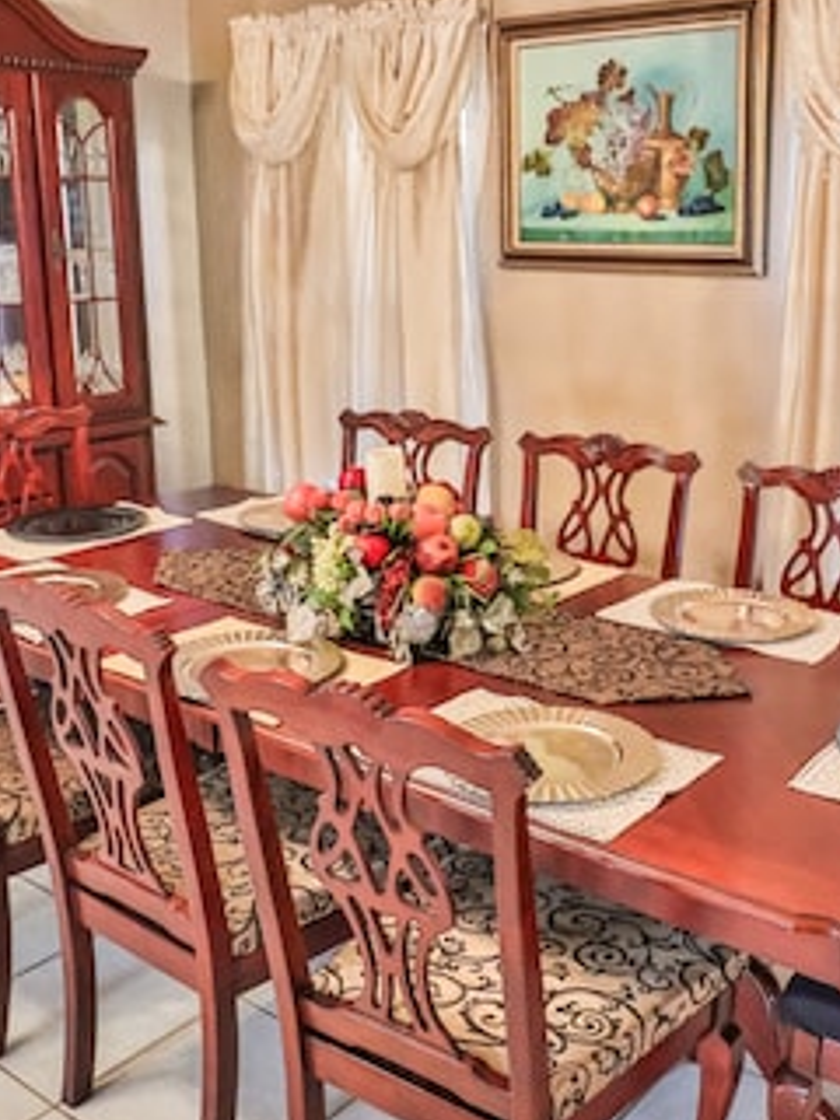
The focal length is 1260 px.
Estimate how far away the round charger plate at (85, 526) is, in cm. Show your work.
Opposite edges: (5, 528), (147, 520)
True size ≈ 32.4 cm
Size in pixels = √((147 - 5)² + (528 - 520)²) = 142 px
Depth = focal length × true size / size in pixels = 1260 × 32.4 / 142 = 287.5 cm
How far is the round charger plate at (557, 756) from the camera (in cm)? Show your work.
Opposite edges: (460, 725), (660, 750)
True size ≈ 28.8 cm
Size in pixels = √((660 - 460)² + (750 - 725)²) = 202 px
Depth = focal length × true size / size in pixels = 1260 × 28.8 / 202 = 179.6 cm
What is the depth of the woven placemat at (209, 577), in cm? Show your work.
Opposite edges: (155, 579), (261, 581)
True size ≈ 21.2 cm
Size in pixels = √((261 - 155)² + (581 - 579)²) = 106 px
Depth = focal length × true size / size in pixels = 1260 × 21.2 / 106 = 252.0 cm
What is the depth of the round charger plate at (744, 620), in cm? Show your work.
Opposite edges: (653, 606), (814, 629)
True size ≈ 30.5 cm
Size in pixels = √((814 - 653)² + (629 - 606)²) = 163 px
Depth = focal length × true size / size in pixels = 1260 × 30.5 / 163 = 235.8 cm
